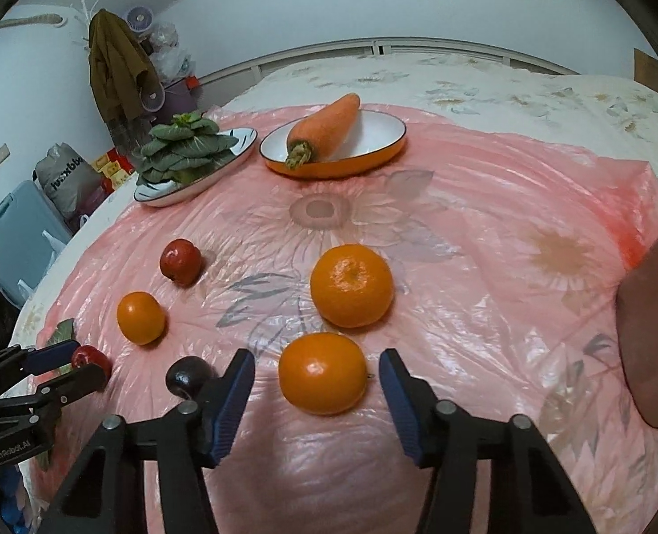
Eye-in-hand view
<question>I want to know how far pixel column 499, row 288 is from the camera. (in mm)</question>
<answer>Roughly 141 millimeters.</answer>
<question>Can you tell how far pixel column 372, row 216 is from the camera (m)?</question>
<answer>Roughly 0.201 meters.</answer>
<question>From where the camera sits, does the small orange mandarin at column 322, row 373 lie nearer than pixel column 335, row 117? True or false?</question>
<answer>True.</answer>
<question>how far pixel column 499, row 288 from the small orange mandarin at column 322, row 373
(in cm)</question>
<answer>Roughly 11.5 centimeters.</answer>
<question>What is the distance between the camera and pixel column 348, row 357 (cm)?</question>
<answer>Roughly 11.2 centimeters.</answer>
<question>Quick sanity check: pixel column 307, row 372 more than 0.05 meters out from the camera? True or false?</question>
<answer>True.</answer>
